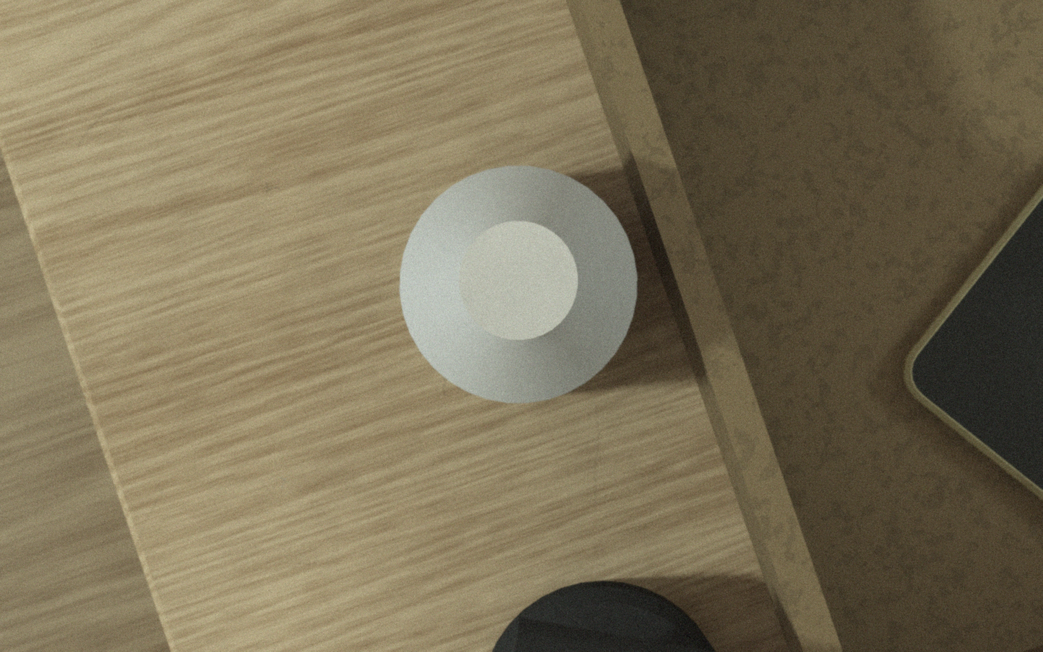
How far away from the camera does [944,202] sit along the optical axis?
0.949m

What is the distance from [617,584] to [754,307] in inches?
3.59

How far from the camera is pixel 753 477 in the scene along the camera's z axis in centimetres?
87.6

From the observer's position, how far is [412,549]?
3.118 ft

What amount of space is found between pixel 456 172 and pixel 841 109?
0.376 feet

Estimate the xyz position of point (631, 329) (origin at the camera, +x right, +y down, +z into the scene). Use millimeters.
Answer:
(32, 1, 951)

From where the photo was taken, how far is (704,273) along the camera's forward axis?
0.876 metres

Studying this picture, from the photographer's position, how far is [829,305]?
94.8cm

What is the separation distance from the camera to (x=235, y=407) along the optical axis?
95.1 cm

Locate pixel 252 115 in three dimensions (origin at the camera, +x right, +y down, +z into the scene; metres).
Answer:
(-0.079, -0.062, 0.952)

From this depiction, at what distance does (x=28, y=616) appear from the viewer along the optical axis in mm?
1556

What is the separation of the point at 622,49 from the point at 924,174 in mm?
120

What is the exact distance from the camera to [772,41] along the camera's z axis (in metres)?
0.949

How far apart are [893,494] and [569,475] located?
9.5 centimetres

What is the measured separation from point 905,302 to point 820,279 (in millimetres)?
26

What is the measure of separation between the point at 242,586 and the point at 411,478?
5.9 cm

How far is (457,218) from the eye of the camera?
33.19 inches

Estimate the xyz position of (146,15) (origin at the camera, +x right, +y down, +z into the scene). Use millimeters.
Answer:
(-111, -92, 952)
